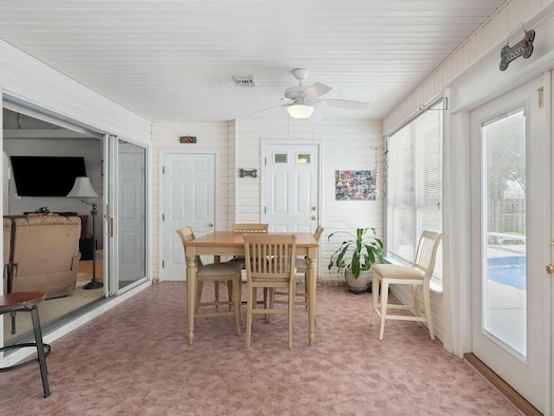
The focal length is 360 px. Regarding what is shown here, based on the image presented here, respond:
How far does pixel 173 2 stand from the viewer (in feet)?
7.50

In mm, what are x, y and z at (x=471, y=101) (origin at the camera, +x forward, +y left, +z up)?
(2563, -1443, 787)

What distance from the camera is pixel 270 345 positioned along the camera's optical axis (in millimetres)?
3131

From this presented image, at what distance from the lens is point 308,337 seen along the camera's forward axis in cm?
324

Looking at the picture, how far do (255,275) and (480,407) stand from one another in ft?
6.13

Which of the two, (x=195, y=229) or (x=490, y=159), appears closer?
(x=490, y=159)

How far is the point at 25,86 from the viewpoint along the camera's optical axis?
3.13 meters

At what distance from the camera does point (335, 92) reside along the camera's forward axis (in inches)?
158

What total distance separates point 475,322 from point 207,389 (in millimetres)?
2049

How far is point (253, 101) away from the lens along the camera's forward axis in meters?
4.42

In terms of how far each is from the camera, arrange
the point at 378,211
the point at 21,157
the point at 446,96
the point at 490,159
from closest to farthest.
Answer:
the point at 490,159 < the point at 446,96 < the point at 378,211 < the point at 21,157

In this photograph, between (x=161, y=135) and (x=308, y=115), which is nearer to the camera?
(x=308, y=115)

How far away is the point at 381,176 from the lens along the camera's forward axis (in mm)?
5306

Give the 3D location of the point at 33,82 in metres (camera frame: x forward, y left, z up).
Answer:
(3.21, 2.09, 1.08)

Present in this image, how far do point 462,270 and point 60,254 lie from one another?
14.7ft

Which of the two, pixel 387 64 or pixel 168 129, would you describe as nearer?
pixel 387 64

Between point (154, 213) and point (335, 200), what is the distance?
2772 millimetres

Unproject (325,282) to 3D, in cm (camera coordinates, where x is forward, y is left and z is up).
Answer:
(541, -75, -113)

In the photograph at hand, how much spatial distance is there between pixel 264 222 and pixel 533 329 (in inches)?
151

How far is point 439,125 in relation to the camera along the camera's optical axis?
130 inches

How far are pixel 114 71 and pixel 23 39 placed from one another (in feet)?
2.46

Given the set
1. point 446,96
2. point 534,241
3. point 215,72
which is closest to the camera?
point 534,241

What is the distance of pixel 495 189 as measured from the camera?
240 centimetres
